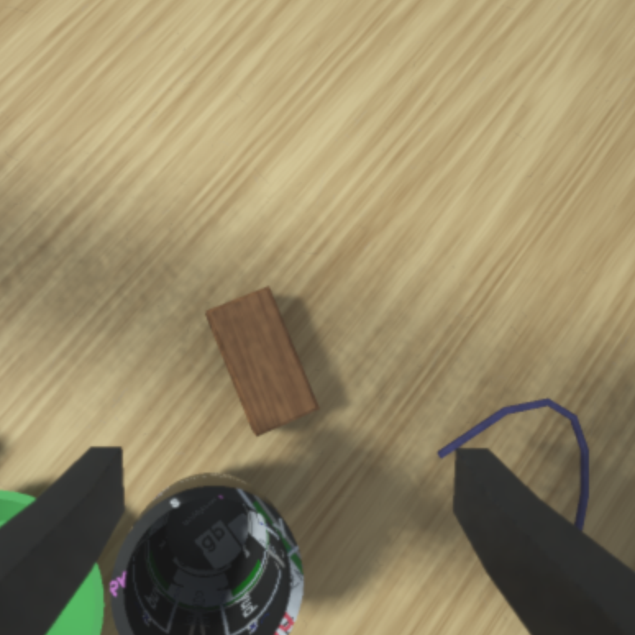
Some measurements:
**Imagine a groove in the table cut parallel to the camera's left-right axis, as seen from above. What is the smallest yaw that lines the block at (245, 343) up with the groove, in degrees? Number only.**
67

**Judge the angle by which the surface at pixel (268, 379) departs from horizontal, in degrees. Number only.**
0

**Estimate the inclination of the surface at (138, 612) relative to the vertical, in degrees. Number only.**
3

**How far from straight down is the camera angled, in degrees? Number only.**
13

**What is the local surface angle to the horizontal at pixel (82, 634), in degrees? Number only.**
57

